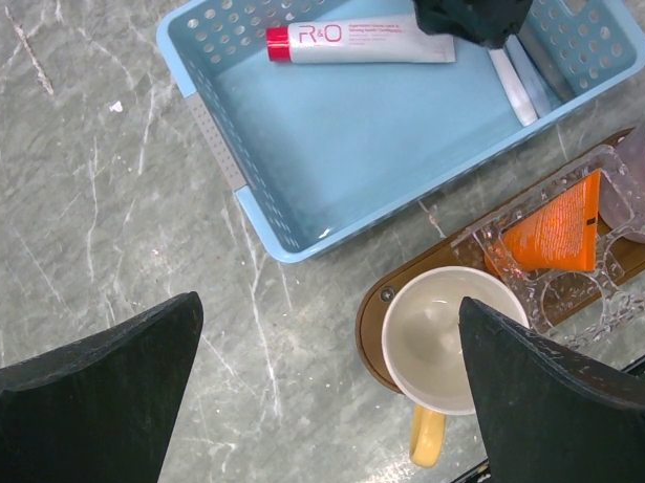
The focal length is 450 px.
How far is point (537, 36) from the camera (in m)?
0.379
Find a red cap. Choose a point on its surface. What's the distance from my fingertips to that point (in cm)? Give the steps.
Where the fingertips would meet: at (328, 307), depth ≈ 14.9 cm
Red cap: at (275, 34), depth ≈ 38.3 cm
Forward = object depth - fingertip depth = 38.3 - 14.9 = 23.4 cm
Right of the fingertips ≈ -5.5 cm
Down from the fingertips ≈ -20.5 cm
Straight-line distance = √(forward² + right² + down²) = √(23.4² + (-5.5)² + (-20.5)²) = 31.6 cm
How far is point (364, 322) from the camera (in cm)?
35.2
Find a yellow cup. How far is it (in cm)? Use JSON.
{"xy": [421, 327], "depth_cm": 34.6}
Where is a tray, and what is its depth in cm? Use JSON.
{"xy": [340, 138], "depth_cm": 39.6}
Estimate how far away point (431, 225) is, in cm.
38.4
